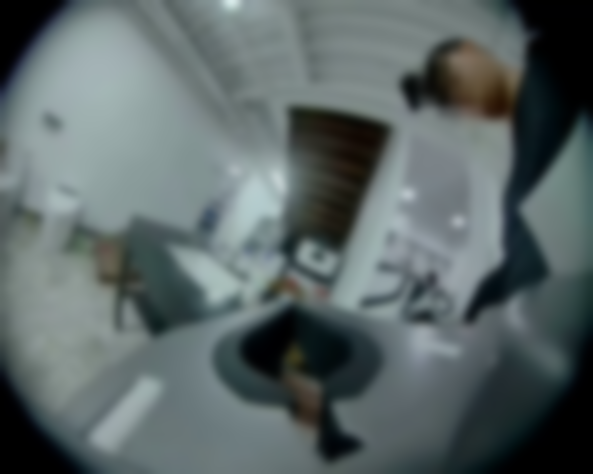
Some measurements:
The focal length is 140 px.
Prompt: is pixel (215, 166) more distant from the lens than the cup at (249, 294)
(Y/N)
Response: Y

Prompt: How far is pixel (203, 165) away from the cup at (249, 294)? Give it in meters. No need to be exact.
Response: 2.7

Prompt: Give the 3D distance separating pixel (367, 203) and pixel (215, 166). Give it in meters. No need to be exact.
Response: 2.8

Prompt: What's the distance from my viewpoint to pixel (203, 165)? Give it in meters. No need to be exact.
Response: 2.1

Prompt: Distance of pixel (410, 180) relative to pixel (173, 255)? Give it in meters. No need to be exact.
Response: 5.8

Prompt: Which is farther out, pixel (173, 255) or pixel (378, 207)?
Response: pixel (378, 207)

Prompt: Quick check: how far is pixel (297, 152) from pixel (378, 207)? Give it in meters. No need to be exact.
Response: 1.5

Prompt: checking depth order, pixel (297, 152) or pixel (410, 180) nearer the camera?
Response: pixel (297, 152)

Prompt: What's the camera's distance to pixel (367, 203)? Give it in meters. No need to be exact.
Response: 2.1

